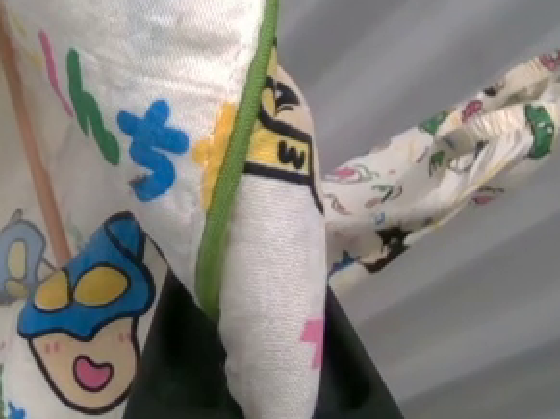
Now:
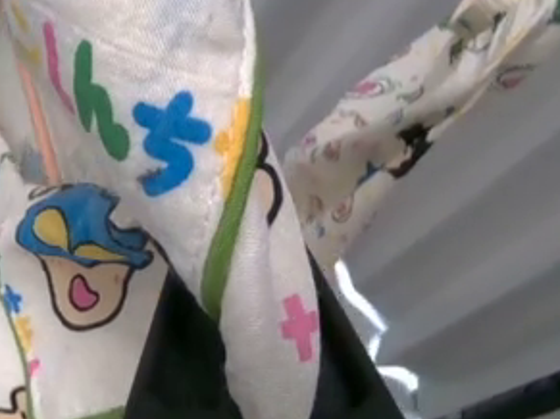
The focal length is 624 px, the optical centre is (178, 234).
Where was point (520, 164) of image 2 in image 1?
[474, 264]
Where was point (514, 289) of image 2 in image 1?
[454, 382]
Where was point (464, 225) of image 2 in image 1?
[415, 313]
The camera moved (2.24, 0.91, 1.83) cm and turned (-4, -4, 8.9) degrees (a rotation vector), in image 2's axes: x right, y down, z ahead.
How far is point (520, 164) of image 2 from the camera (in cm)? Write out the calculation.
Match in image 1: (474, 264)
Lens distortion: small
With the camera's turn undone = (474, 264) rotated by (4, 4, -8.9) degrees = (527, 169)
Disparity in x = 527 - 520 = 7 px, too small to triangulate
Depth by eye ~ 116.5 cm
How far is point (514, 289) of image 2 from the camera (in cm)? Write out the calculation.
Match in image 1: (454, 382)
Lens distortion: small
With the camera's turn undone = (454, 382) rotated by (4, 4, -8.9) degrees = (521, 293)
Disparity in x = 521 - 514 = 7 px, too small to triangulate
Depth by eye ~ 121.5 cm
